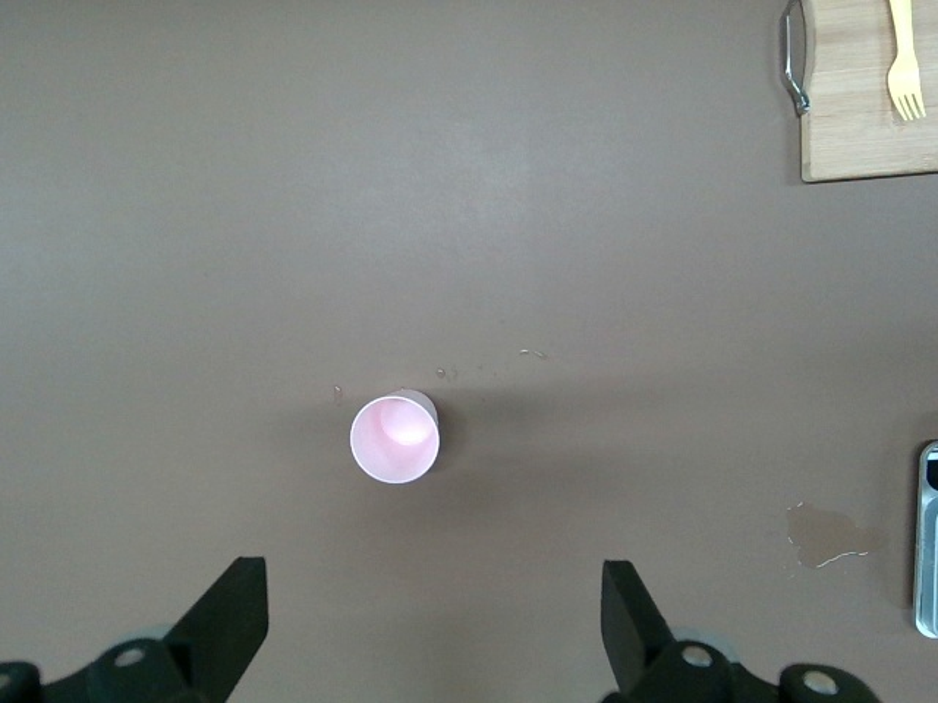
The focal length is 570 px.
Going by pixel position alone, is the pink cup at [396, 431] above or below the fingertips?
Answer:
above
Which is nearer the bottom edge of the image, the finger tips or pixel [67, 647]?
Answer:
pixel [67, 647]
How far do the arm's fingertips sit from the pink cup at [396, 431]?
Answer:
approximately 0.388 meters
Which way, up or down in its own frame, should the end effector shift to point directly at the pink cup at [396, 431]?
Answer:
down
